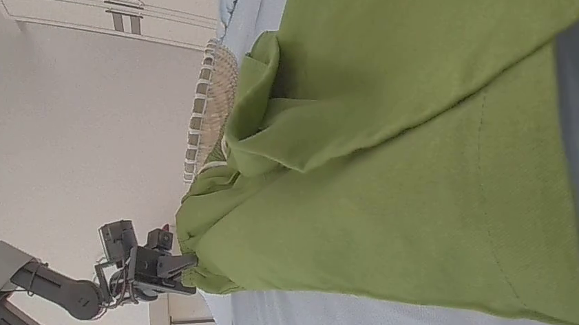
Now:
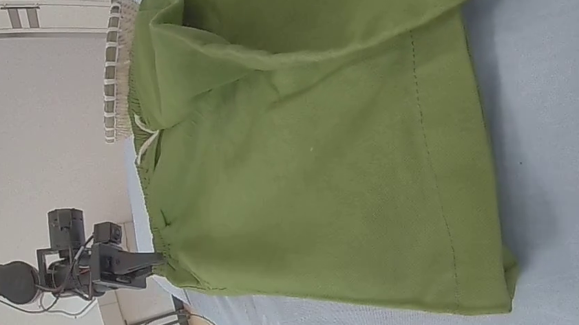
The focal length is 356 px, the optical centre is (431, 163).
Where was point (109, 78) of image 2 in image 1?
[194, 129]
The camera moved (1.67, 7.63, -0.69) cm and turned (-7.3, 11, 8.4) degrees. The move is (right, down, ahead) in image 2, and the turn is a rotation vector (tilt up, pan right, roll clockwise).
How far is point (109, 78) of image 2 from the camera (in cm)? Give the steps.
Match in image 1: (194, 129)
Lens distortion: too large to triangulate
Depth ≈ 41.2 cm
